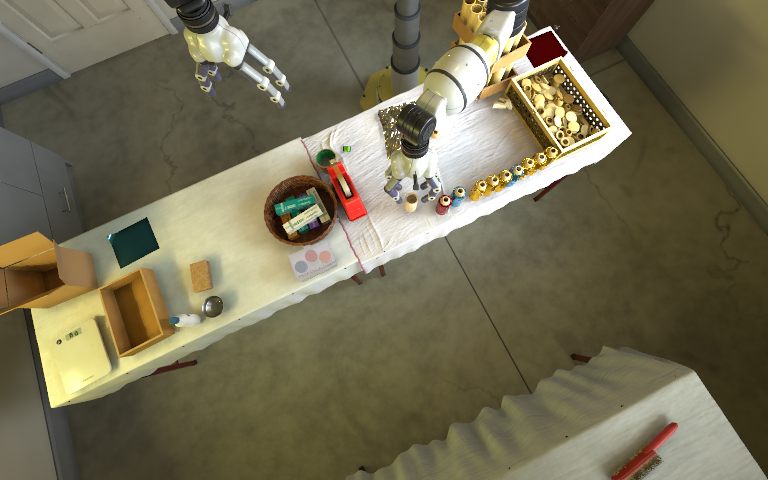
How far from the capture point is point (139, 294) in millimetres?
1214

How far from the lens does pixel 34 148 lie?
6.367ft

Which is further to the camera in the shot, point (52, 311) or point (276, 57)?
point (276, 57)

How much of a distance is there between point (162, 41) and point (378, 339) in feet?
8.92

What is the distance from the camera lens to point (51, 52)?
7.237 ft

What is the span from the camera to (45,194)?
6.126ft

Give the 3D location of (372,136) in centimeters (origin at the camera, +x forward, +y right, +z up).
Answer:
(133.9, -4.8, 43.4)

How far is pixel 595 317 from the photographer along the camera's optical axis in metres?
1.85

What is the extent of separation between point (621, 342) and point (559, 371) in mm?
634

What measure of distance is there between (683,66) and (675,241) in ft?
3.52

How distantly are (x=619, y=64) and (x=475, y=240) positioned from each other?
1.66 m

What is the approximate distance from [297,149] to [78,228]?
1691 mm

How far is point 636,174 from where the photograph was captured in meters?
2.05

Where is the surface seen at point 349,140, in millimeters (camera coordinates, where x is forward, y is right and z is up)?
(1338, -145, 417)

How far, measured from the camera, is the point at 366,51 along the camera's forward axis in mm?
2338

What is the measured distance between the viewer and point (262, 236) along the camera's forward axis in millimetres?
1255

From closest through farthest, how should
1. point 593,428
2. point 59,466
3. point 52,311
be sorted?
1. point 593,428
2. point 52,311
3. point 59,466

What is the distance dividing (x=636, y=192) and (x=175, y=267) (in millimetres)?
2562

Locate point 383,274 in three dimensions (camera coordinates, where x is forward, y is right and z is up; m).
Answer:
(1.892, -0.003, -0.204)

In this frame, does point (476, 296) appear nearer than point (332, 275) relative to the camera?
No

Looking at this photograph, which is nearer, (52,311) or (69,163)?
(52,311)

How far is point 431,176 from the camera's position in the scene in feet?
3.35

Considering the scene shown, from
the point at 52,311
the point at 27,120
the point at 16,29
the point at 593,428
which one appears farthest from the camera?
the point at 27,120
